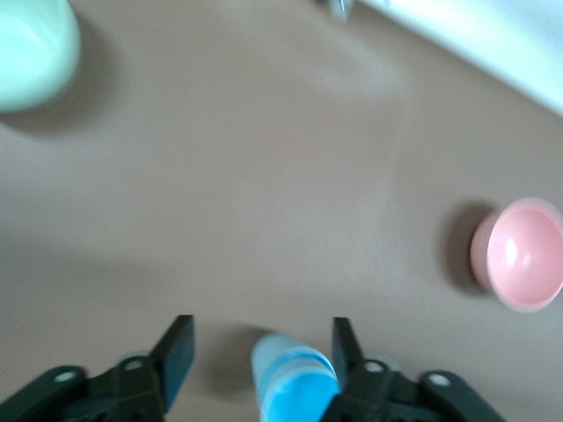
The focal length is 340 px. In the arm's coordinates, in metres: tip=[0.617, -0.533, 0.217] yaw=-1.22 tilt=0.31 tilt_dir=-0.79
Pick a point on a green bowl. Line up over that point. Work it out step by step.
Green bowl: pixel (40, 31)
Going straight down, the gripper lands at: (219, 280)
Error right in the picture ≈ -0.161 m
Error up in the picture ≈ 0.239 m
Picture right, in the arm's axes = (cos(yaw), sin(yaw)) = (cos(-1.22), sin(-1.22)) = (0.344, -0.939)
Picture up, in the arm's axes = (-sin(yaw), cos(yaw)) = (0.939, 0.344)
Move = error right × picture right + error up × picture up = -0.161 × (0.344, -0.939) + 0.239 × (0.939, 0.344) = (0.169, 0.233) m
Goal = tip + move = (0.617, -0.533) + (0.169, 0.233) = (0.786, -0.300) m
Length of the move = √(0.169² + 0.233²) = 0.288 m
Already lined up (within 0.02 m)? 0.288 ≥ 0.02, so no
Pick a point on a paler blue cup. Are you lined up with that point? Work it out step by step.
Paler blue cup: pixel (296, 382)
Going straight down, the gripper lands at: (219, 280)
Error right in the picture ≈ 0.050 m
Error up in the picture ≈ -0.072 m
Picture right, in the arm's axes = (cos(yaw), sin(yaw)) = (cos(-1.22), sin(-1.22)) = (0.344, -0.939)
Picture up, in the arm's axes = (-sin(yaw), cos(yaw)) = (0.939, 0.344)
Move = error right × picture right + error up × picture up = 0.050 × (0.344, -0.939) + (-0.072) × (0.939, 0.344) = (-0.050, -0.072) m
Goal = tip + move = (0.617, -0.533) + (-0.050, -0.072) = (0.567, -0.605) m
Length of the move = √((-0.050)² + (-0.072)²) = 0.088 m
Lined up (within 0.02 m)? 0.088 ≥ 0.02, so no
